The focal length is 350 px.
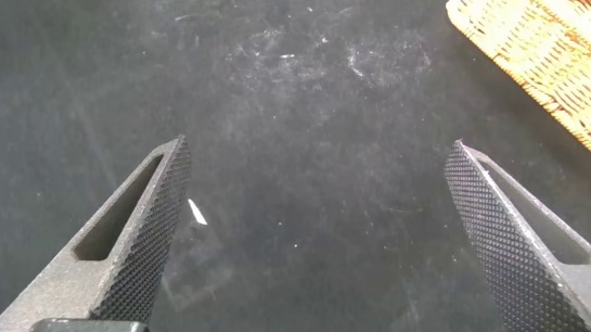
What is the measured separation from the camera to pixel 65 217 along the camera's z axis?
0.252 metres

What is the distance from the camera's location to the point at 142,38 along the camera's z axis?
1.018 ft

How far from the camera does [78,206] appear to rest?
25.5 cm

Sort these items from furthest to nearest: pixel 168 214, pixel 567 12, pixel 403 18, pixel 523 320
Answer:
pixel 403 18, pixel 567 12, pixel 168 214, pixel 523 320

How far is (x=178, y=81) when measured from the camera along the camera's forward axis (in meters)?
0.294

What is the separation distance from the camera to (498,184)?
0.109 m

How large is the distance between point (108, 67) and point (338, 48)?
19.8 centimetres

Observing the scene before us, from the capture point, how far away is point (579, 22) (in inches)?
8.91

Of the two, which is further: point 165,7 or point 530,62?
point 165,7

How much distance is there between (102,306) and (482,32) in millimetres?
325

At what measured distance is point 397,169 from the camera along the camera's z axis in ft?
0.867

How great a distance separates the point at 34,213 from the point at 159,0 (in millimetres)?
213

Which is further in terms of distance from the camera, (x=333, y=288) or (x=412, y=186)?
(x=412, y=186)

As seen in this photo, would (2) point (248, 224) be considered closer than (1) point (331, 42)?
Yes

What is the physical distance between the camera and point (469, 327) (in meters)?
0.225

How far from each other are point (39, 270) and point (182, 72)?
0.182 m

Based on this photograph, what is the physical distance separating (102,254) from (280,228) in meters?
0.166

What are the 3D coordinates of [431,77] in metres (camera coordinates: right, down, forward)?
(0.112, -0.073, 0.293)

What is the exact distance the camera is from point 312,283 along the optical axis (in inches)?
9.30

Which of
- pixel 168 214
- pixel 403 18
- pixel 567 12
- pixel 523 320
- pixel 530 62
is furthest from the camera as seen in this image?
pixel 403 18

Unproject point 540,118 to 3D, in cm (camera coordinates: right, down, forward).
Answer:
(19.3, -3.7, 27.8)

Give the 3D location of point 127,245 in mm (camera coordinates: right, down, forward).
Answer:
(-42, 20, 87)

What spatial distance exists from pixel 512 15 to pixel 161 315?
0.329 m
